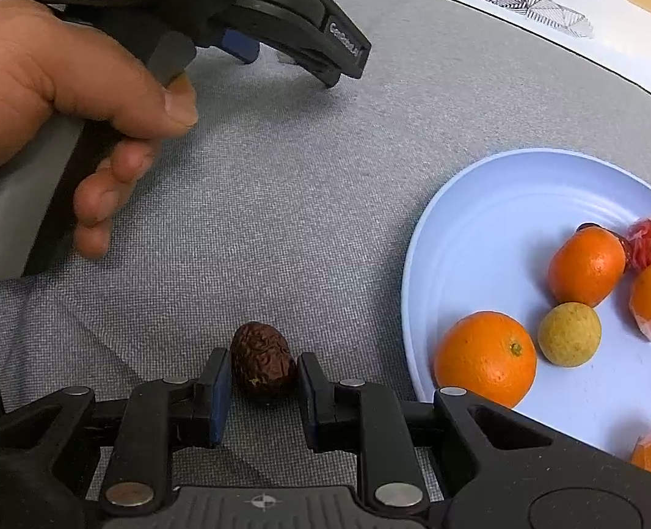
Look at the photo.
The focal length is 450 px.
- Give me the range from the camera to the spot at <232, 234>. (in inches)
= 8.0
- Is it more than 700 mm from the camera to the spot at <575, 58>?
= no
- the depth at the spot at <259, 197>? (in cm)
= 21.6
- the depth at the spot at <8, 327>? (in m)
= 0.166
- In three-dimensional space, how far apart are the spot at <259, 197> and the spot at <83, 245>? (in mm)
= 90
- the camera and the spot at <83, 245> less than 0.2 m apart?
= yes
